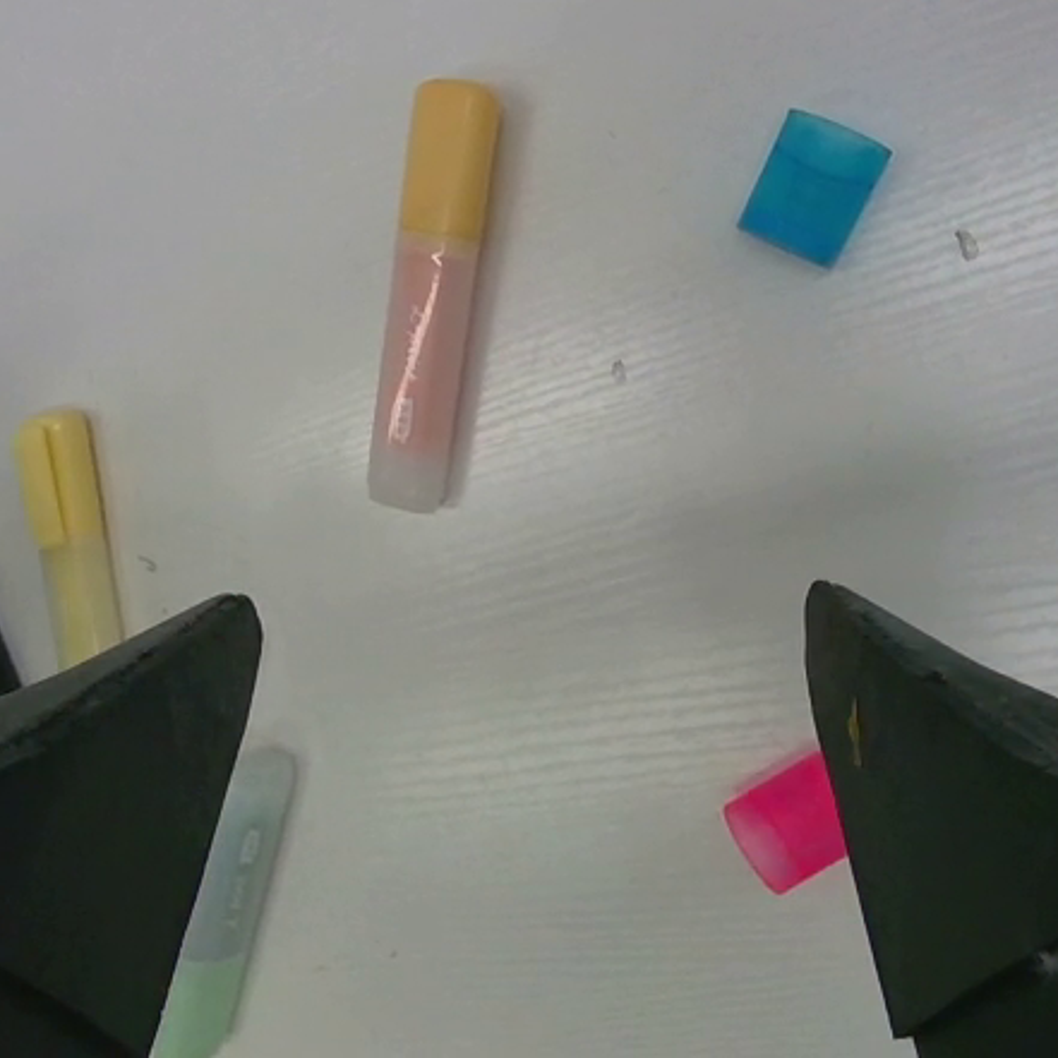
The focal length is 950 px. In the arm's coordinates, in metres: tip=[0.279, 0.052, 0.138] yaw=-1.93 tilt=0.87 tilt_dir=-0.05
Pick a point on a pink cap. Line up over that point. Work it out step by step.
Pink cap: pixel (783, 819)
Where the gripper would land: (688, 533)
Offset right in the picture ~ 0.026 m
Offset up in the picture ~ -0.075 m
Picture right, in the arm's axes = (cos(yaw), sin(yaw)) = (cos(-1.93), sin(-1.93)) = (-0.352, -0.936)
Picture up, in the arm's axes = (-sin(yaw), cos(yaw)) = (0.936, -0.352)
Move = offset right * picture right + offset up * picture up = 0.026 * (-0.352, -0.936) + (-0.075) * (0.936, -0.352) = (-0.079, 0.002) m
Target = tip + move = (0.279, 0.052) + (-0.079, 0.002) = (0.200, 0.054) m
Distance to move = sqrt((-0.079)**2 + 0.002**2) = 0.079 m
Lined up already (within 0.02 m)? 0.079 >= 0.02, so no
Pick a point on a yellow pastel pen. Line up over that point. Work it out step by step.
Yellow pastel pen: pixel (58, 471)
Where the gripper would land: (688, 533)
Offset right in the picture ~ -0.207 m
Offset up in the picture ~ 0.017 m
Picture right, in the arm's axes = (cos(yaw), sin(yaw)) = (cos(-1.93), sin(-1.93)) = (-0.352, -0.936)
Picture up, in the arm's axes = (-sin(yaw), cos(yaw)) = (0.936, -0.352)
Move = offset right * picture right + offset up * picture up = -0.207 * (-0.352, -0.936) + 0.017 * (0.936, -0.352) = (0.089, 0.188) m
Target = tip + move = (0.279, 0.052) + (0.089, 0.188) = (0.368, 0.240) m
Distance to move = sqrt(0.089**2 + 0.188**2) = 0.208 m
Lined up already (within 0.02 m)? 0.208 >= 0.02, so no
